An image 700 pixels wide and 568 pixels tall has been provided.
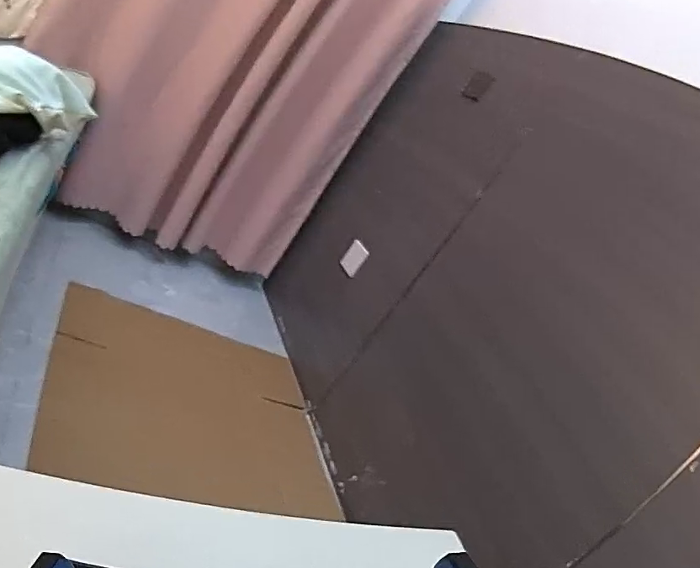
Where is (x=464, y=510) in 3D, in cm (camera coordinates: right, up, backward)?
(21.6, -38.8, -84.8)

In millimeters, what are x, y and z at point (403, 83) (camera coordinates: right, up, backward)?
(198, 678, -1649)

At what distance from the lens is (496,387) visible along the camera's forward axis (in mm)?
922

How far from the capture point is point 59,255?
126.5 cm

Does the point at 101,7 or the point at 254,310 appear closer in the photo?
the point at 101,7

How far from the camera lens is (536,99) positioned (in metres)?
1.139

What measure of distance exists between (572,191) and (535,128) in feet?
0.732

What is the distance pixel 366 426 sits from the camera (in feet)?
3.748

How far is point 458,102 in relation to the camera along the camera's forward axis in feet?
4.514

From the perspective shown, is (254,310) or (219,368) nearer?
(219,368)

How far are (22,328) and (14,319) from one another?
0.035 m

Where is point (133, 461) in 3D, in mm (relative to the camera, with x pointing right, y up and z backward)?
(-390, -314, -837)

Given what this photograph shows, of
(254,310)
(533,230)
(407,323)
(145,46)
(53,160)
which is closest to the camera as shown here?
(53,160)

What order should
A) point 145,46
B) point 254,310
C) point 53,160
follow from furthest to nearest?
point 254,310 > point 145,46 > point 53,160

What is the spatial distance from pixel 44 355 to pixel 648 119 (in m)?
1.303

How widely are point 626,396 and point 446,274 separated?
20.57 inches

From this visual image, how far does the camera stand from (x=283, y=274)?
1.772m

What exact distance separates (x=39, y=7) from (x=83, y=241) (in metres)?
0.770

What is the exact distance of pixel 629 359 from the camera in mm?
737

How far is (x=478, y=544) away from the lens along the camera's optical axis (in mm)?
790

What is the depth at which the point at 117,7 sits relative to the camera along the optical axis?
48.74 inches

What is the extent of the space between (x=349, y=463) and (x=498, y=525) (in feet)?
1.433
